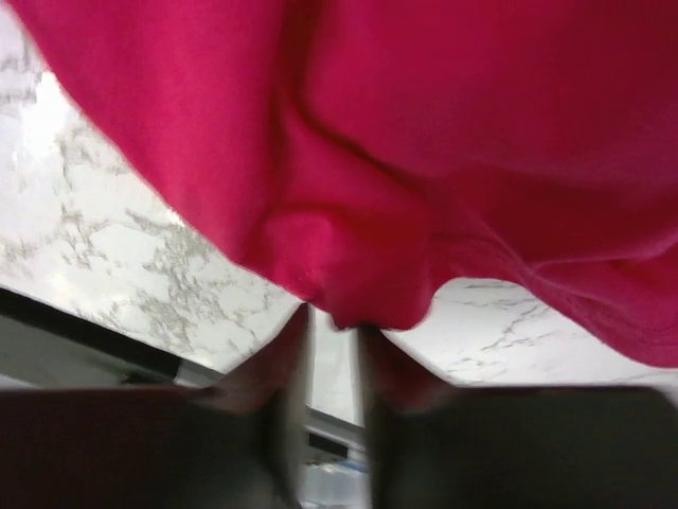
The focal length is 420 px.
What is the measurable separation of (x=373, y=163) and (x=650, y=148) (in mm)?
54

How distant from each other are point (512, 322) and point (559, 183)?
103mm

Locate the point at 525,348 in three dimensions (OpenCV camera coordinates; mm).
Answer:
(87, 43, 190)

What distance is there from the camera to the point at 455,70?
0.244 feet

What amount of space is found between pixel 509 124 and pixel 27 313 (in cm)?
27.1

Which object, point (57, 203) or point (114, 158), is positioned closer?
point (114, 158)

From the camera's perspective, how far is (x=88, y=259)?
0.179 metres

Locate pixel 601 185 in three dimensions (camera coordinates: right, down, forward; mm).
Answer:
(52, -14, 81)

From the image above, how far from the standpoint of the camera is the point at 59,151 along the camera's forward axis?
130 millimetres

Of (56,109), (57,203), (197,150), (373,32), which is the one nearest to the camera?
(373,32)

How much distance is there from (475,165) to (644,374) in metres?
0.175

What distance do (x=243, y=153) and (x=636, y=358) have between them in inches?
4.46

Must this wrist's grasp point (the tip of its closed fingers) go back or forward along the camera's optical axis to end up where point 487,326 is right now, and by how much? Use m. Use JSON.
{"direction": "forward", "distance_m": 0.030}

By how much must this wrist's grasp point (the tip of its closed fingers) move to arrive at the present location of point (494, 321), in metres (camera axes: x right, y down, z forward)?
(0.069, 0.008, 0.027)

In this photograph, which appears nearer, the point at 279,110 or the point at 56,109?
the point at 279,110

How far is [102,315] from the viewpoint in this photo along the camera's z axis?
0.221 metres

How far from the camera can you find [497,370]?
21.2 centimetres

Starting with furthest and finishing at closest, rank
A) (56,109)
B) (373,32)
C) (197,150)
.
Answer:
(56,109) > (197,150) > (373,32)

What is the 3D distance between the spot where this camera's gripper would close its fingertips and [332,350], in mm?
76

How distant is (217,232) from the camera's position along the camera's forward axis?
0.113 metres

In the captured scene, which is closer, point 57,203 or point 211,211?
point 211,211

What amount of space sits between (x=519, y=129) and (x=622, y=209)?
27mm

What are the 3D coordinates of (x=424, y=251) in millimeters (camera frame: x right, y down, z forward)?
(25, -1, 118)

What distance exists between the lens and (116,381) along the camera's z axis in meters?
0.298

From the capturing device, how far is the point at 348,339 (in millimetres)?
207

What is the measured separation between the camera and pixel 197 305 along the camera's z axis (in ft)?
0.653

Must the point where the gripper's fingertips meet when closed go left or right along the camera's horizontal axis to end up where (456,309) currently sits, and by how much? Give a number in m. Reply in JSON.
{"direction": "right", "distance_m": 0.051}
